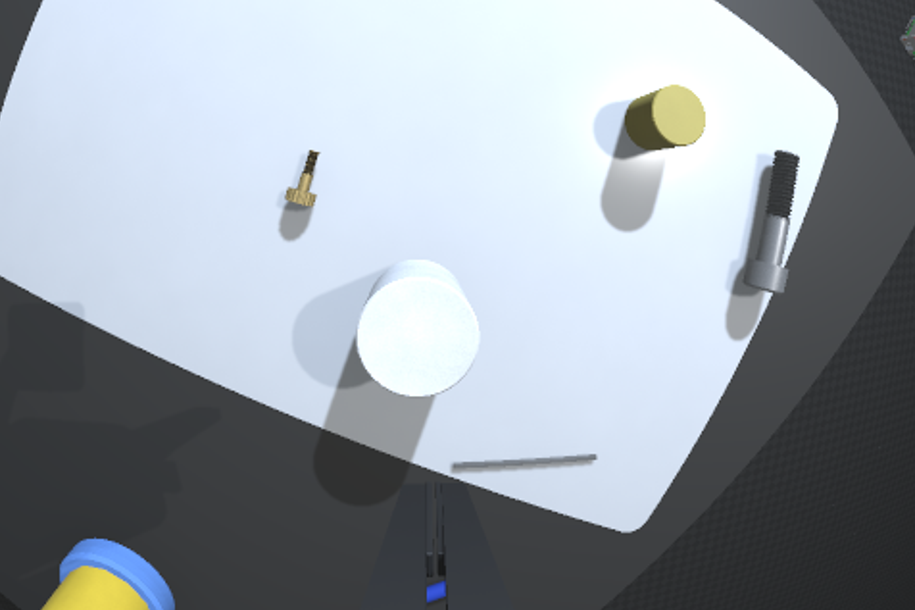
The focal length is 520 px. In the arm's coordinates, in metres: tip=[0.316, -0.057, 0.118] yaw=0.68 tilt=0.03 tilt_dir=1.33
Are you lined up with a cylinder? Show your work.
Cylinder: pixel (418, 330)
Spot straight below the gripper: (424, 350)
Gap right in the picture ≈ -0.002 m
Gap up in the picture ≈ 0.008 m
Picture right, in the arm's axes = (cos(yaw), sin(yaw)) = (cos(0.68), sin(0.68)) = (0.778, 0.629)
Picture up, in the arm's axes = (-sin(yaw), cos(yaw)) = (-0.629, 0.778)
Move = gap right × picture right + gap up × picture up = -0.002 × (0.778, 0.629) + 0.008 × (-0.629, 0.778) = (-0.007, 0.005) m
Goal = tip + move = (0.316, -0.057) + (-0.007, 0.005) = (0.309, -0.052) m
Distance to move = √((-0.007)² + 0.005²) = 0.009 m
Lined up (within 0.02 m)? 0.009 < 0.02, so yes
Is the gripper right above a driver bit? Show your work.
Driver bit: pixel (523, 462)
Spot straight below the gripper: (424, 350)
Gap right in the picture ≈ 0.055 m
Gap up in the picture ≈ -0.083 m
Picture right, in the arm's axes = (cos(yaw), sin(yaw)) = (cos(0.68), sin(0.68)) = (0.778, 0.629)
Picture up, in the arm's axes = (-sin(yaw), cos(yaw)) = (-0.629, 0.778)
Move = gap right × picture right + gap up × picture up = 0.055 × (0.778, 0.629) + (-0.083) × (-0.629, 0.778) = (0.095, -0.030) m
Goal = tip + move = (0.316, -0.057) + (0.095, -0.030) = (0.411, -0.087) m
Distance to move = √(0.095² + (-0.030)²) = 0.100 m
Lined up (within 0.02 m)? 0.100 ≥ 0.02, so no
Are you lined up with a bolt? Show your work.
Bolt: pixel (304, 183)
Spot straight below the gripper: (424, 350)
Gap right in the picture ≈ -0.054 m
Gap up in the picture ≈ 0.067 m
Picture right, in the arm's axes = (cos(yaw), sin(yaw)) = (cos(0.68), sin(0.68)) = (0.778, 0.629)
Picture up, in the arm's axes = (-sin(yaw), cos(yaw)) = (-0.629, 0.778)
Move = gap right × picture right + gap up × picture up = -0.054 × (0.778, 0.629) + 0.067 × (-0.629, 0.778) = (-0.084, 0.018) m
Goal = tip + move = (0.316, -0.057) + (-0.084, 0.018) = (0.232, -0.039) m
Distance to move = √((-0.084)² + 0.018²) = 0.086 m
Lined up (within 0.02 m)? 0.086 ≥ 0.02, so no
